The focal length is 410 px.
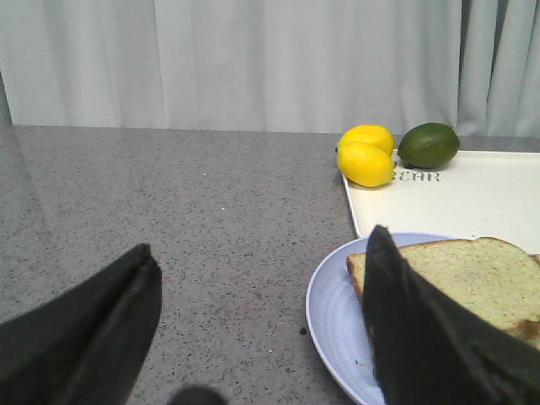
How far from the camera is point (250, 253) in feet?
1.460

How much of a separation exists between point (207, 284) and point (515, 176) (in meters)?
0.481

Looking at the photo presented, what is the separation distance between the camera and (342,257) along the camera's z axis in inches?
15.71

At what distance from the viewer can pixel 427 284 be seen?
89mm

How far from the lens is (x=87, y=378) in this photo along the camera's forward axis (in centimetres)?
7.4

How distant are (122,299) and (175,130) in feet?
2.327

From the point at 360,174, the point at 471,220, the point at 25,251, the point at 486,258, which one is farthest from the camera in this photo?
the point at 360,174

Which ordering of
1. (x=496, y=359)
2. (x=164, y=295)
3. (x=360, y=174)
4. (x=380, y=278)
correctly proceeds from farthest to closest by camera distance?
1. (x=360, y=174)
2. (x=164, y=295)
3. (x=380, y=278)
4. (x=496, y=359)

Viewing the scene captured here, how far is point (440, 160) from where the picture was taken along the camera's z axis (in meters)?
0.606

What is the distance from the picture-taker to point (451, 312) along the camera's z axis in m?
0.080

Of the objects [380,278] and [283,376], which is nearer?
[380,278]

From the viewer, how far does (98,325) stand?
7.8cm

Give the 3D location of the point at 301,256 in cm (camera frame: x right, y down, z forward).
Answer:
(3.3, 7.8, 44.0)

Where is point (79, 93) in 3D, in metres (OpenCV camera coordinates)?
(-0.341, -0.162, 0.743)

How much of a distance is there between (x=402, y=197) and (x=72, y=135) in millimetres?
570

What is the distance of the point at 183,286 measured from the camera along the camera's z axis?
1.308 ft

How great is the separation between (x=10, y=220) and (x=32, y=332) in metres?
0.506

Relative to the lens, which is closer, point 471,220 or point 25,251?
point 25,251

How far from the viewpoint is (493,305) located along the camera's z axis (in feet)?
1.002

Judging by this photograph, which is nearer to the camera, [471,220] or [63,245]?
[63,245]

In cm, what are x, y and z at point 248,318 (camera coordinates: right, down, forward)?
(-1.9, 11.8, 36.3)

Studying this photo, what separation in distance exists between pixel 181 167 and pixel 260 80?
219mm

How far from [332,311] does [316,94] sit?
0.466m
